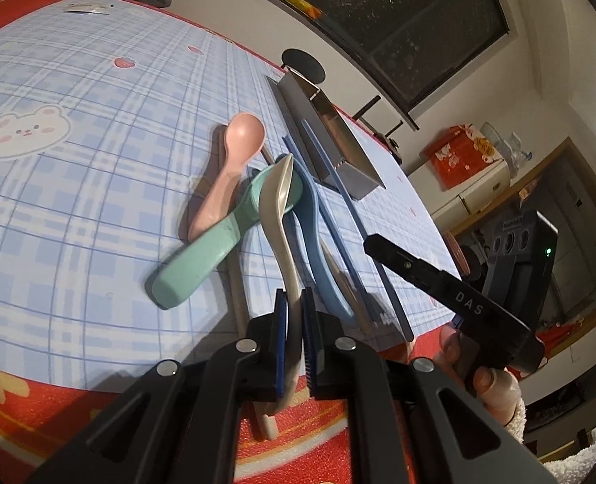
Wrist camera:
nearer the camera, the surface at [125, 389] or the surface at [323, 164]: The surface at [125, 389].
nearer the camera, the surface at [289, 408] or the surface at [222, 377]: The surface at [222, 377].
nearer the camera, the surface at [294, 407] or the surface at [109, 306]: The surface at [109, 306].
